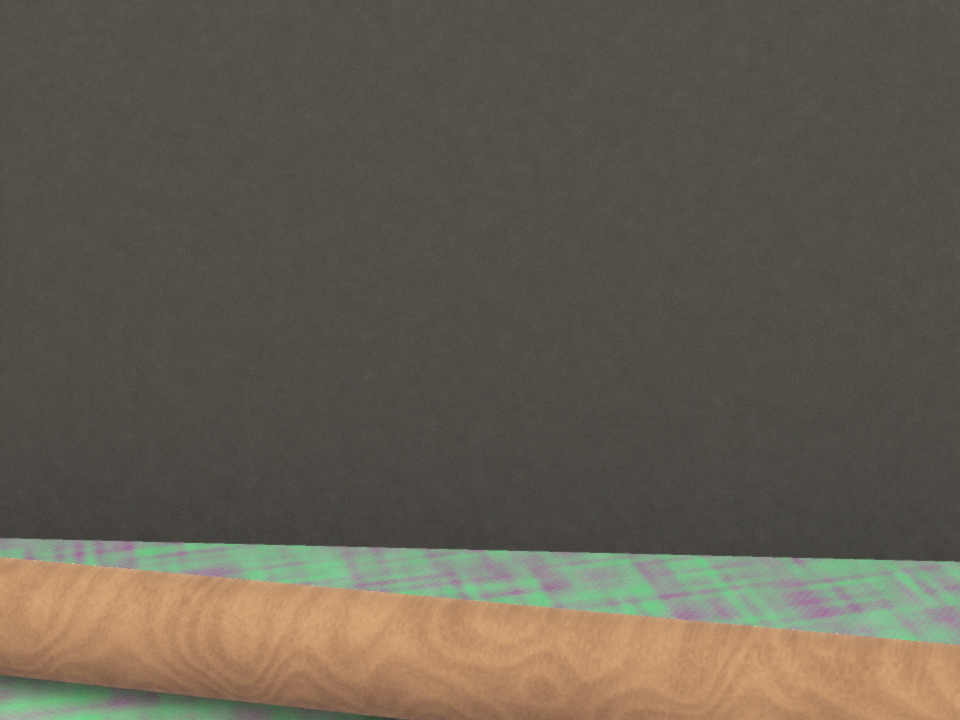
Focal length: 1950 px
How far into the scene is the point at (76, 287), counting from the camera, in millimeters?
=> 466
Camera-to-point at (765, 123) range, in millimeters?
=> 432
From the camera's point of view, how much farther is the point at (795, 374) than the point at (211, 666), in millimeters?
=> 61
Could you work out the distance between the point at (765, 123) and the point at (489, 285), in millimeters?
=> 73
